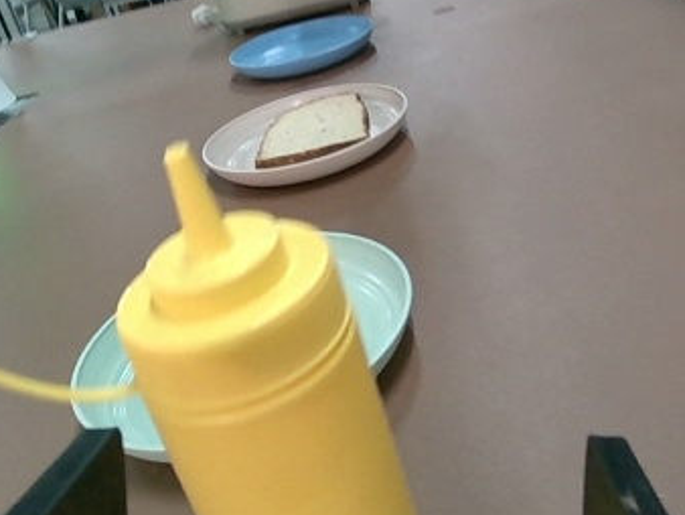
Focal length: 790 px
Measured at the fingertips, my distance to the yellow squeeze bottle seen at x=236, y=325 is two inches.
Measured at the fingertips, my distance to the green plate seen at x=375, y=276 is thirteen inches.
